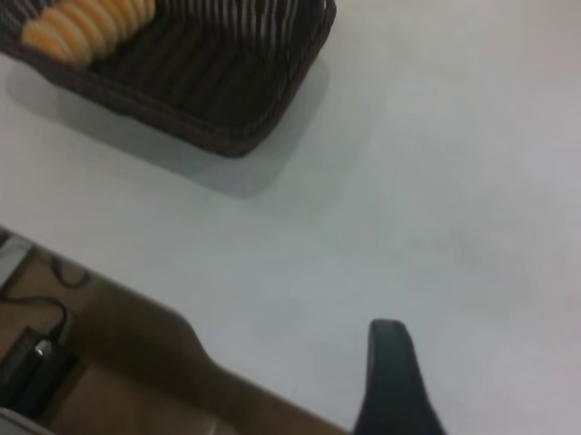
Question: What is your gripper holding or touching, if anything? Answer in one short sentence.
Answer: My gripper doesn't appear to be holding or touching anything.

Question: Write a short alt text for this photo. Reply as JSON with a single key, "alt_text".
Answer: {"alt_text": "A dark basket with a bread-like item in it on a white table, seen from above, with a brown floor and cables below the table's edge."}

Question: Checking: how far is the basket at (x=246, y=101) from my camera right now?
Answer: Roughly 57.0 cm.

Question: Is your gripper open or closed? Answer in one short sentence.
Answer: I can't tell for sure, because only a dark part at the bottom edge of the view is visible.

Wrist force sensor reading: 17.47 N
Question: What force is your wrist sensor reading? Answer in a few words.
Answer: 17.47 N

